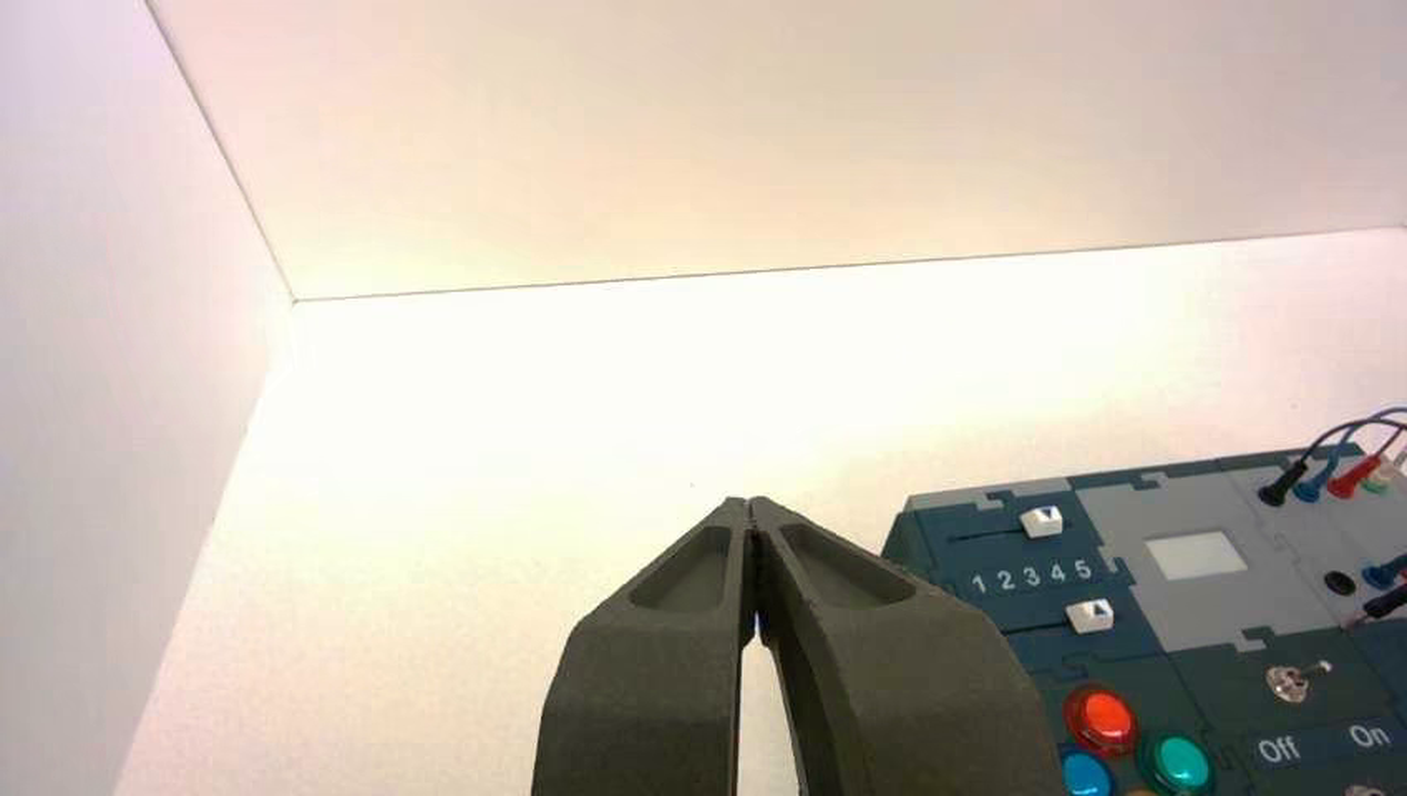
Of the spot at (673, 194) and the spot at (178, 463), the spot at (673, 194) is higher.
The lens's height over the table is 441 millimetres.
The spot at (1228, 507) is 88 millimetres above the table.
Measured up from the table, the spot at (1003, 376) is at 0 millimetres.
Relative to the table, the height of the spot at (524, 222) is 67 millimetres.
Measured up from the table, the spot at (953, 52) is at 196 millimetres.
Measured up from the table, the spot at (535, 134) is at 145 millimetres.
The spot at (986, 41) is 204 millimetres above the table.
